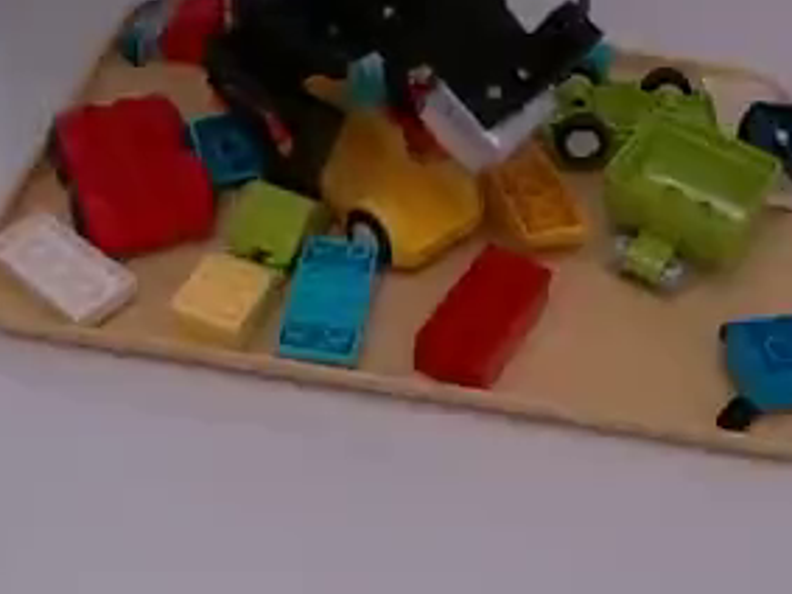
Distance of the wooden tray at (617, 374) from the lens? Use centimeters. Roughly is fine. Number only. 46
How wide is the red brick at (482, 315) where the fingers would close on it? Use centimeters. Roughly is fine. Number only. 4
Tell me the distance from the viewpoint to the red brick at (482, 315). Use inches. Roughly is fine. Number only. 18
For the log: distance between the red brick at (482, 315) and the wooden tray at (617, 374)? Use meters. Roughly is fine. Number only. 0.06
